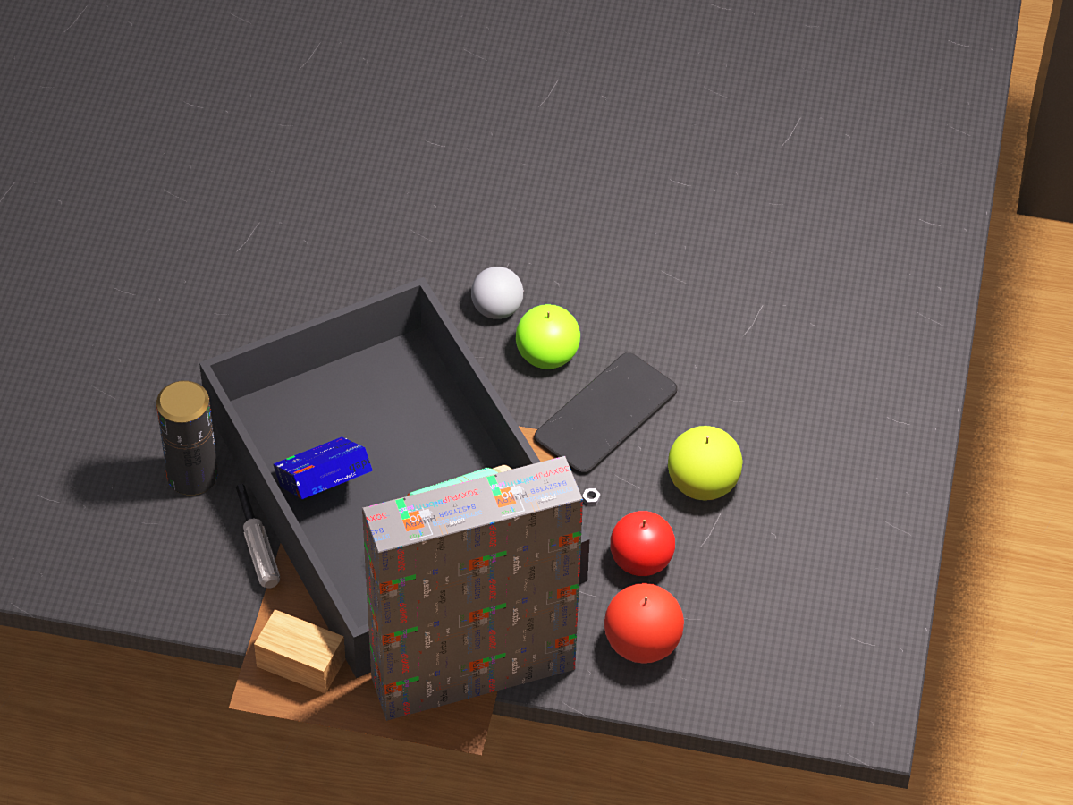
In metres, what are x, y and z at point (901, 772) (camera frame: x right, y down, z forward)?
(0.357, 0.361, 2.909)

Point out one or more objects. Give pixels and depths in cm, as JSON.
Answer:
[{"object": "box", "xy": [322, 467], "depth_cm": 303.0}, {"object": "screwdriver", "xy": [258, 544], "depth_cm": 303.5}]

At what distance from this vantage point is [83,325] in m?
3.232

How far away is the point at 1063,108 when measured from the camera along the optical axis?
396.5 cm

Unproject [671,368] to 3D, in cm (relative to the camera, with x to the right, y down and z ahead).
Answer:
(14.6, -3.6, 320.7)

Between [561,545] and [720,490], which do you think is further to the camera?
[720,490]

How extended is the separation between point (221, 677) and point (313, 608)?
2.268ft

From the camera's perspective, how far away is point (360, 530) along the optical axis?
10.066 ft

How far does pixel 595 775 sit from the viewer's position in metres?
3.596

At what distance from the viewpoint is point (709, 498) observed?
307.5 cm

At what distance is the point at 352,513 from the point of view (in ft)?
10.108

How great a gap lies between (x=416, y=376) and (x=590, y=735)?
64.7 centimetres

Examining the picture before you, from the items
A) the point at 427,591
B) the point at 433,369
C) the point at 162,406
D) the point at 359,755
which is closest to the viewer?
the point at 427,591

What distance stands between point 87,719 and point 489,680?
866mm

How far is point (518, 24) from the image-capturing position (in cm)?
351.6

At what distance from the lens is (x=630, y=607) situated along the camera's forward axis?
293.5 centimetres

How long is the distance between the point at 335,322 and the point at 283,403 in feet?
0.342

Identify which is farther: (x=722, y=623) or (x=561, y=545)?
(x=722, y=623)
